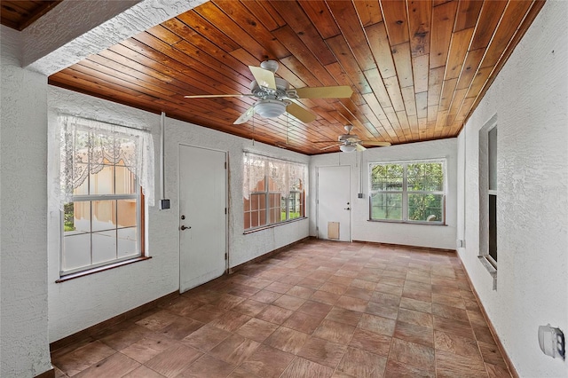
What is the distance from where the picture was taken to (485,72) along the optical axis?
6.91 ft

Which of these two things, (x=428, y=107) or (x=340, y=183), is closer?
(x=428, y=107)

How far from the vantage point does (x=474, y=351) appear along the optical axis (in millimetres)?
2092

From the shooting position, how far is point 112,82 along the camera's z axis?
2.16 m

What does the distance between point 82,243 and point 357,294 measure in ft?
10.2

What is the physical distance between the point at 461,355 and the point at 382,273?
1.90m

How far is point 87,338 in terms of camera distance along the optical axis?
2307 millimetres

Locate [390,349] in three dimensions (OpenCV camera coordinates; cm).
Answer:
(92, 137, 214)

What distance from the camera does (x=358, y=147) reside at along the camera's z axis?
3.88 meters

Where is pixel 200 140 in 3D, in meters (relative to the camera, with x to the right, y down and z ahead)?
(-1.19, -0.69, 3.55)

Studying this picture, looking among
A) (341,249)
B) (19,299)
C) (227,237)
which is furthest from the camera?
(341,249)

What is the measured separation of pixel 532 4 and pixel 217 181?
3.59 m

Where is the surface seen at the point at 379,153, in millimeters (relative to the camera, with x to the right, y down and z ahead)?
(2193, -826, 5750)

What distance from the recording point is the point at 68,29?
4.39ft

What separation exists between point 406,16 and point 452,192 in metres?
4.63

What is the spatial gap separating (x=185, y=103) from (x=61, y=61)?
48.6 inches

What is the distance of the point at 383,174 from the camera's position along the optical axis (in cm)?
579

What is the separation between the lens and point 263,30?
4.91 feet

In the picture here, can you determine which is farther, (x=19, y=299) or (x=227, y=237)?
(x=227, y=237)

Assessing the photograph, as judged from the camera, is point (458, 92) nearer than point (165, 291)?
Yes

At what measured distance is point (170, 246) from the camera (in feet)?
10.4

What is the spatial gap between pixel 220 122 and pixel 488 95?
3089mm

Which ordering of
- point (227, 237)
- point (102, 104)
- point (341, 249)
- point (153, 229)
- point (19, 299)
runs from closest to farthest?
point (19, 299), point (102, 104), point (153, 229), point (227, 237), point (341, 249)
